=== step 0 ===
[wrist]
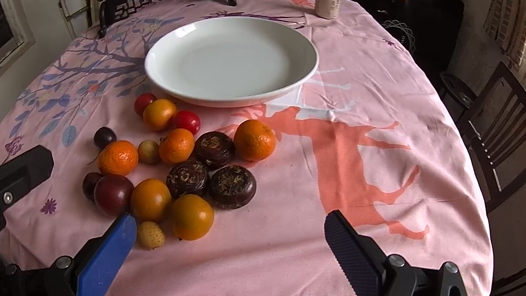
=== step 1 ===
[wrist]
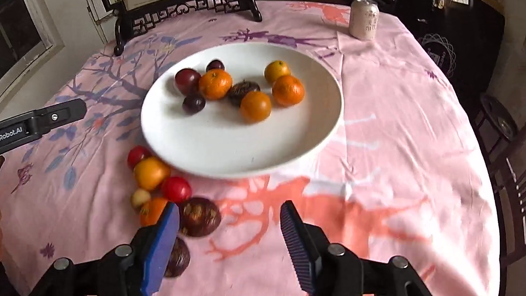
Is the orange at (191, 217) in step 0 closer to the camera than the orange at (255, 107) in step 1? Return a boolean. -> True
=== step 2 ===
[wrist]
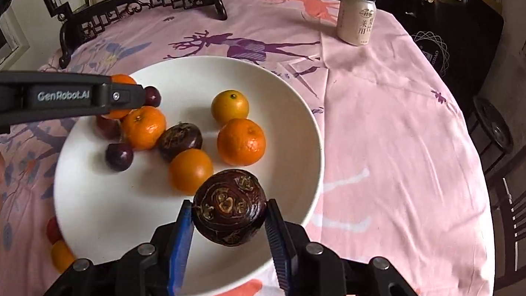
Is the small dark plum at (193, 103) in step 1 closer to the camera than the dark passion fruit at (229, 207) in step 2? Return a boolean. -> False
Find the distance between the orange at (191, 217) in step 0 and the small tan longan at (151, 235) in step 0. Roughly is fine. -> 0.04 m.
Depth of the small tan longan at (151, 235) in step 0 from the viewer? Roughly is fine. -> 0.17 m.
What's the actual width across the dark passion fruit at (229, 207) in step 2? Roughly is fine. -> 0.04 m.
